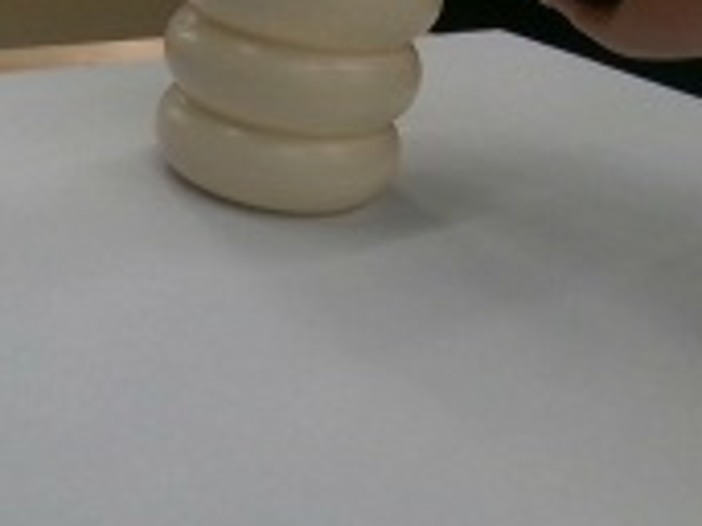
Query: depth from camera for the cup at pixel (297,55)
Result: It's roughly 331mm from the lens.
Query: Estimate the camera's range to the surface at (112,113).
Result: I'd say 430mm.
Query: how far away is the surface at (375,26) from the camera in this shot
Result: The depth is 328mm.
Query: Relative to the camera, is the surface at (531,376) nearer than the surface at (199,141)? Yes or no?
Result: yes
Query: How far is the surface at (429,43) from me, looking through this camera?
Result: Its depth is about 670mm.
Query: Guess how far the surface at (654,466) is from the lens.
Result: Close to 265mm.
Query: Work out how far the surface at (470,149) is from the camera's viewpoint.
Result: Estimated at 484mm.
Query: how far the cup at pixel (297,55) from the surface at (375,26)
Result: My estimate is 29mm.
